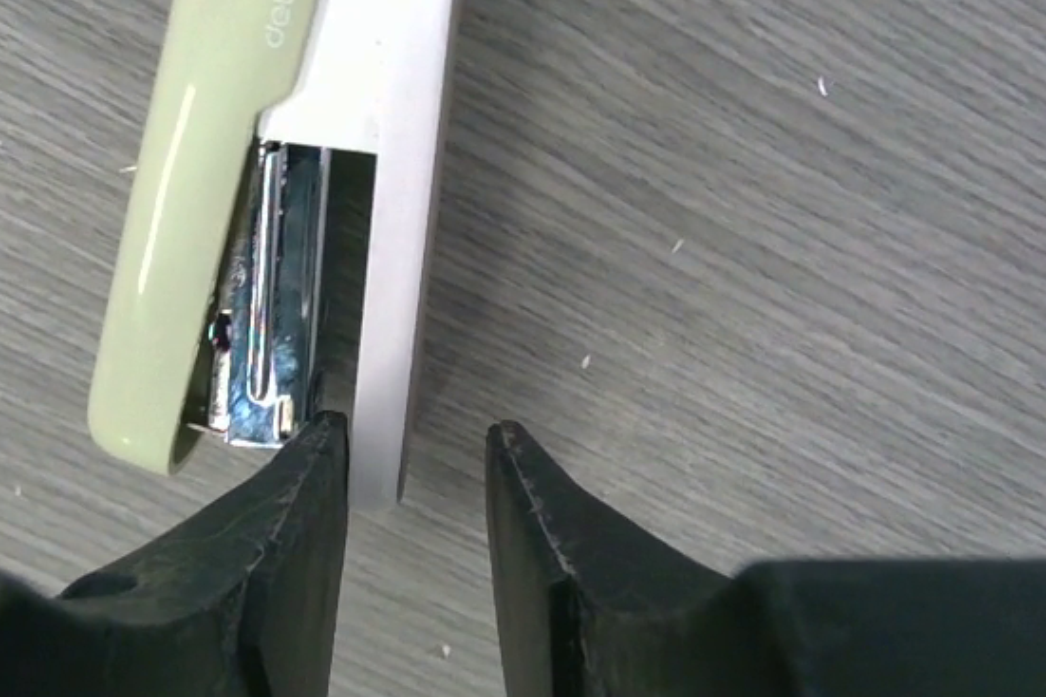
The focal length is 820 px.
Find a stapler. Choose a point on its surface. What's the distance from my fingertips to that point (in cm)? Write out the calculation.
Where the fingertips would meet: pixel (413, 437), depth ≈ 14.9 cm
Stapler: pixel (302, 69), depth ≈ 11.7 cm
Ahead = object depth - fingertip depth = 11.7 - 14.9 = -3.2 cm
Right of the fingertips ≈ -1.5 cm
Down from the fingertips ≈ -5.6 cm
Straight-line distance = √(ahead² + right² + down²) = √((-3.2)² + (-1.5)² + (-5.6)²) = 6.6 cm
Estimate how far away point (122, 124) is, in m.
0.149
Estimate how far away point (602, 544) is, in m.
0.087
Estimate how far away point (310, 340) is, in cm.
13.4
